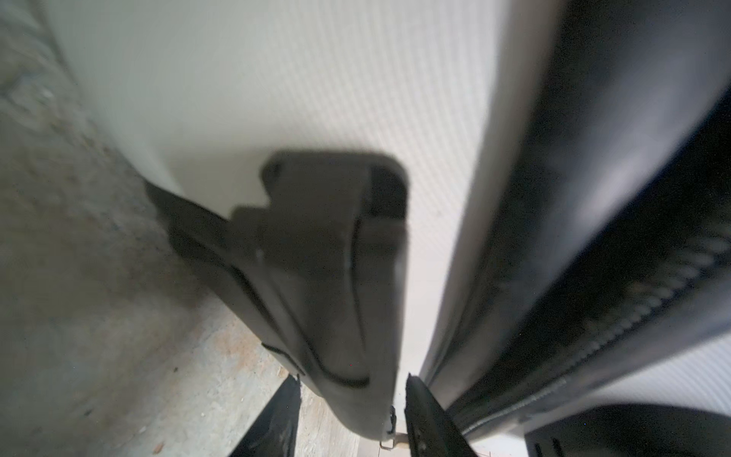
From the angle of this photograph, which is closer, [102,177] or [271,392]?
[102,177]

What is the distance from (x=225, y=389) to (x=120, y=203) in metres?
0.088

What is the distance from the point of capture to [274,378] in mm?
160

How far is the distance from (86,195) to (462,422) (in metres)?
0.155

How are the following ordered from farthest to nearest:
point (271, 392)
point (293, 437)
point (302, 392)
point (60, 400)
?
point (302, 392), point (271, 392), point (293, 437), point (60, 400)

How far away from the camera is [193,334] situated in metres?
0.097

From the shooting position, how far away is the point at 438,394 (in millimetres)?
111

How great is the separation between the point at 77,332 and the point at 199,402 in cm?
5.7

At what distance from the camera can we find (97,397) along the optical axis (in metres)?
0.069

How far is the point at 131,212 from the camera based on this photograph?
0.238 feet

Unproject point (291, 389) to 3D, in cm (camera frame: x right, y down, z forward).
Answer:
(-2.0, 4.5, 8.4)

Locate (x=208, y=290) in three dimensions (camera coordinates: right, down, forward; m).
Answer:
(-0.058, 0.018, 0.102)

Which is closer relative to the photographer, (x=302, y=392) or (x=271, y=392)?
(x=271, y=392)

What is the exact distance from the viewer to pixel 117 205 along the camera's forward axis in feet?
0.226

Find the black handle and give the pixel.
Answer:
(328, 277)

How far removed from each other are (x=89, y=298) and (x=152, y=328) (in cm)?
2.1

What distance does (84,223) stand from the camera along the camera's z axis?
0.063 metres

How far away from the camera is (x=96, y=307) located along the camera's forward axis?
67 mm
